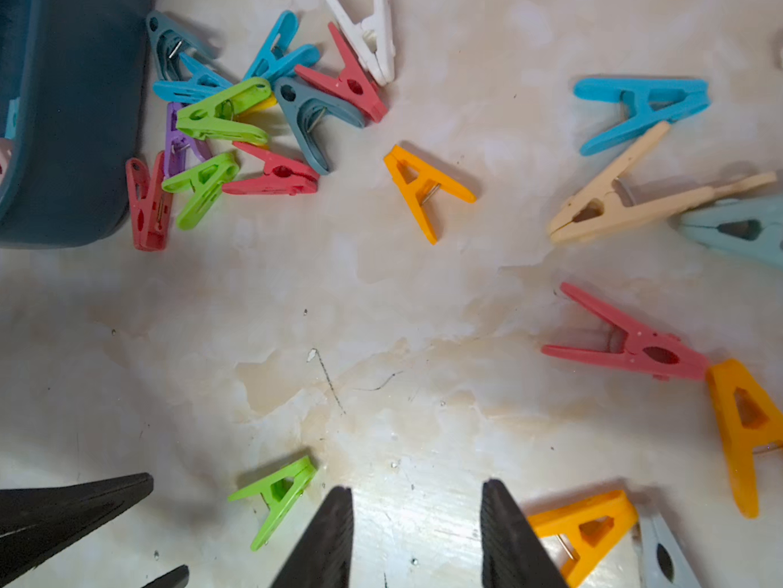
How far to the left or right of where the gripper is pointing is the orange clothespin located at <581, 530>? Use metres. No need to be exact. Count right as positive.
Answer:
0.07
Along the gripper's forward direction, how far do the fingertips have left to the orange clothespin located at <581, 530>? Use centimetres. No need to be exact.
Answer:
4
